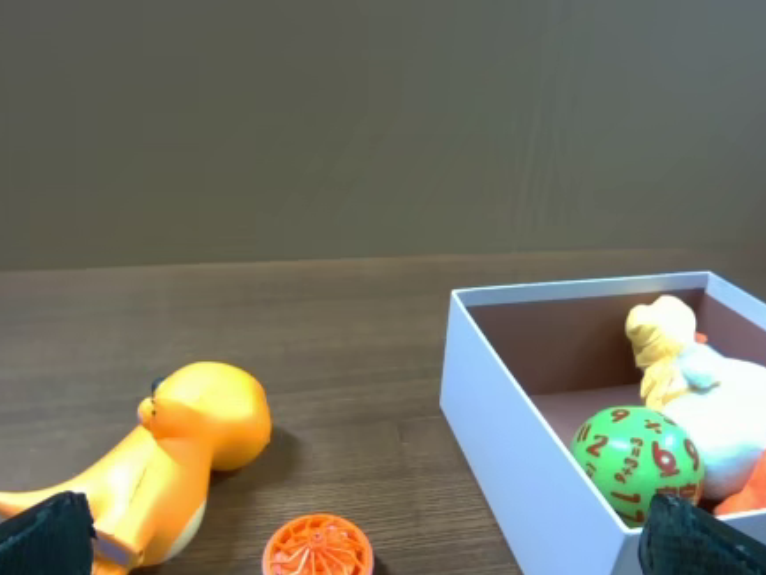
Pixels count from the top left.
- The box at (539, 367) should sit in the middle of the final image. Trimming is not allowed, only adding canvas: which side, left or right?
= right
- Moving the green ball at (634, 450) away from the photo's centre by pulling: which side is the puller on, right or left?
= right
